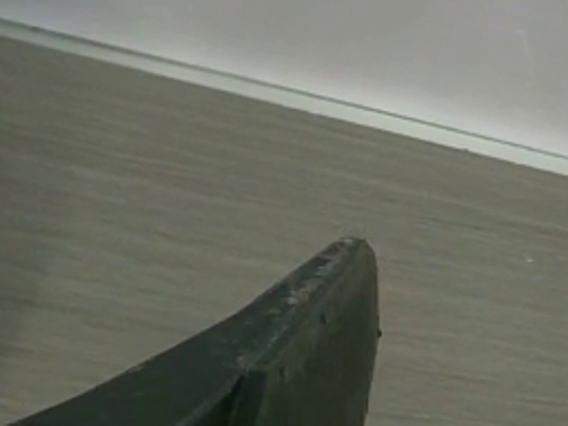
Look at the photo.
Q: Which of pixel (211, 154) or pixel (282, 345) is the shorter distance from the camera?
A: pixel (282, 345)
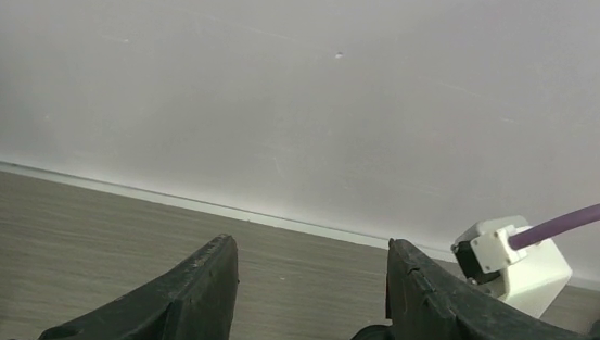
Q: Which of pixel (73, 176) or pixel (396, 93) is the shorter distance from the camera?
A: pixel (396, 93)
